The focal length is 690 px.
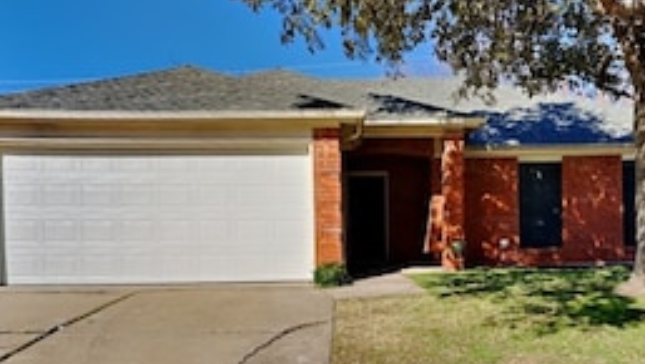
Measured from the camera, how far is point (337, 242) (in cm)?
1143

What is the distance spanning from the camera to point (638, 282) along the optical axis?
26.4ft

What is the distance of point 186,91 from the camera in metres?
12.6

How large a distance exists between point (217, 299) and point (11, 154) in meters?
4.41

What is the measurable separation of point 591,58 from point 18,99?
9111 millimetres

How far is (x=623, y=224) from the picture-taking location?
45.5 feet

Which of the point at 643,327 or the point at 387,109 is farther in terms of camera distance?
the point at 387,109

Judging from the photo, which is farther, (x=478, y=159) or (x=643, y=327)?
(x=478, y=159)

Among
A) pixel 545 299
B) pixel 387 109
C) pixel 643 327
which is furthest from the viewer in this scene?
pixel 387 109

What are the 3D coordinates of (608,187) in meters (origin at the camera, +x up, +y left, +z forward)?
(-0.10, -5.88, 13.87)

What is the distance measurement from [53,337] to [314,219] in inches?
196

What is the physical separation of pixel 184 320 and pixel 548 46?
591 cm

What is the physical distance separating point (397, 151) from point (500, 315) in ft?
21.2

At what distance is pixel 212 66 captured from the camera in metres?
14.8

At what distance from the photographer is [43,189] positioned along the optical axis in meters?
11.6

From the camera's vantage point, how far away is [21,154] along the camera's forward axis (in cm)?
1158

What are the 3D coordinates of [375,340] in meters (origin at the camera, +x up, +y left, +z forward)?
(-1.57, -0.54, 6.86)

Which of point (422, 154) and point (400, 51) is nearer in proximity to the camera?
point (400, 51)

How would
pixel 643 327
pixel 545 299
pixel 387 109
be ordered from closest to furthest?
pixel 643 327 → pixel 545 299 → pixel 387 109

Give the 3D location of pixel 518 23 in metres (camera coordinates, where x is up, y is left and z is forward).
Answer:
(1.86, -2.32, 8.07)

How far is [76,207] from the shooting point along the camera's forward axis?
38.1 ft

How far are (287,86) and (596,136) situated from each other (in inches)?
255

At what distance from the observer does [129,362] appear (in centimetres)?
642
